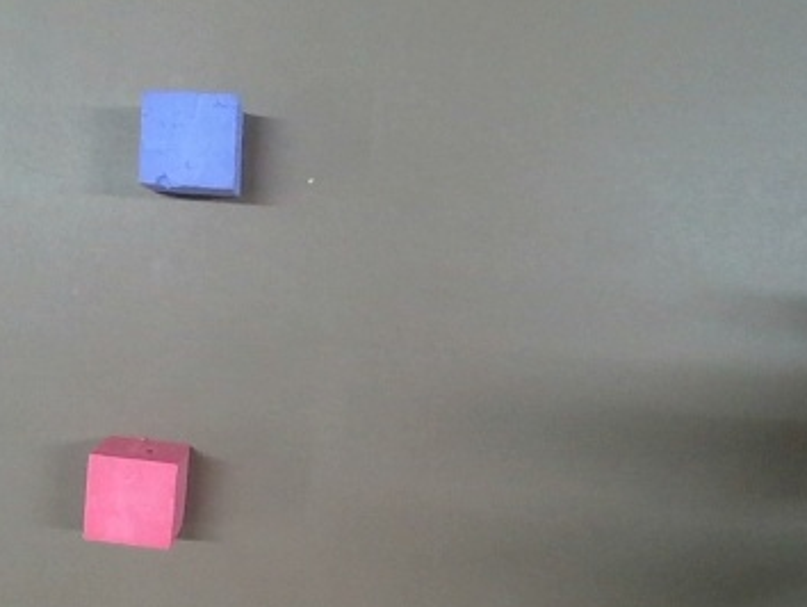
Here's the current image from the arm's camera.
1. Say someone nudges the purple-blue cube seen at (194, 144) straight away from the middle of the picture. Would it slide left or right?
left
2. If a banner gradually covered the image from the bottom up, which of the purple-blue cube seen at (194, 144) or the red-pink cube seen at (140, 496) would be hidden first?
the red-pink cube
